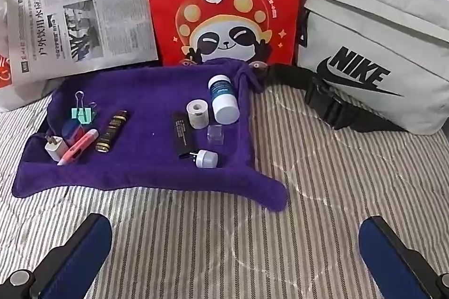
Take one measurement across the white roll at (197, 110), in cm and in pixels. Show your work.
True span ≈ 4.1 cm
Edges: (196, 99), (199, 129)
Span in the image = √((199 − 196)² + (129 − 99)²) = 30 px
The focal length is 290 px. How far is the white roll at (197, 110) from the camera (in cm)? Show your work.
Distance = focal length × true span / span in the image = 290 × 4.1 / 30 = 39.6 cm
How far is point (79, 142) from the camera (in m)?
0.383
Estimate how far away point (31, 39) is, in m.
0.390
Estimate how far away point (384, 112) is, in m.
0.395
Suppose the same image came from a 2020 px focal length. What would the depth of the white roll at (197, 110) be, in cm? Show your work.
Distance = focal length × true span / span in the image = 2020 × 4.1 / 30 = 276.1 cm
